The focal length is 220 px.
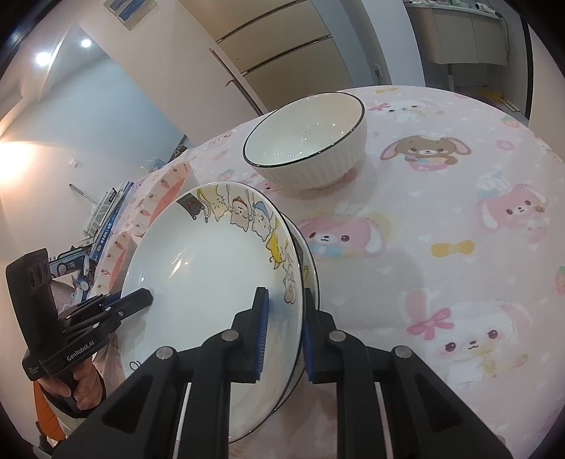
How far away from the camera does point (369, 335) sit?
121mm

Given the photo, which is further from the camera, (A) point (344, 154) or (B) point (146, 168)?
(B) point (146, 168)

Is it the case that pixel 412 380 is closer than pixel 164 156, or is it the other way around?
pixel 412 380

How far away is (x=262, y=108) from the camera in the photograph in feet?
4.334

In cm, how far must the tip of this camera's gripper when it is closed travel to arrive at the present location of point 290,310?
2.1

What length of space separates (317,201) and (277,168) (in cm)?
5.9

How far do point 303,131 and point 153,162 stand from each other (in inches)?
123.71

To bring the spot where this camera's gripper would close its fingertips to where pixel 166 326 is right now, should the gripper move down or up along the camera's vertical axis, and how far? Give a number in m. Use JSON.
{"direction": "down", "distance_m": 0.048}

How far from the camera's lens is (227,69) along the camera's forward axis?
1.160 meters

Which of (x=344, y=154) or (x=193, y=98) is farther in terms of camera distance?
(x=193, y=98)

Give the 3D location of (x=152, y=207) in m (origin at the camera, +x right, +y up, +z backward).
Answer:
(-0.204, 0.049, -0.294)

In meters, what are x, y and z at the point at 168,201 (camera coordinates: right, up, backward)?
(-0.181, 0.059, -0.308)

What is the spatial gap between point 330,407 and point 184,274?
17.0cm

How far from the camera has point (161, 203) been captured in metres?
0.303

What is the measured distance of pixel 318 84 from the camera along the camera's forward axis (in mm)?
934

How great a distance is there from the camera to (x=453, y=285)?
0.107 metres

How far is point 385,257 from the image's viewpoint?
14.1cm

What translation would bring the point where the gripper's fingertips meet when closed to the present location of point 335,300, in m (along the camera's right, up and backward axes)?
(0.036, -0.007, -0.015)

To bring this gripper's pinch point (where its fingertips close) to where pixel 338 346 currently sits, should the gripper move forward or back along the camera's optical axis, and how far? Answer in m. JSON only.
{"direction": "back", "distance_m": 0.059}

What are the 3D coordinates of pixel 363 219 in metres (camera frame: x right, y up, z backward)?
(0.065, 0.015, -0.165)

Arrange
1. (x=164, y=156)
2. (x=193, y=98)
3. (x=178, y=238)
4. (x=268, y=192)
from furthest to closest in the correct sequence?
(x=164, y=156) > (x=193, y=98) > (x=268, y=192) > (x=178, y=238)

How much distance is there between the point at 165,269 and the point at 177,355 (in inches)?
6.23

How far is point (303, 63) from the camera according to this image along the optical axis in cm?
82.6

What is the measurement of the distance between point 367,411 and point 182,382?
0.206ft

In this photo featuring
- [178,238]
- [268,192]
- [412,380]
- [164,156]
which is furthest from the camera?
[164,156]

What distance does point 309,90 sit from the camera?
0.976 m

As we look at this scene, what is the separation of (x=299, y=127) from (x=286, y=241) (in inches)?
6.02
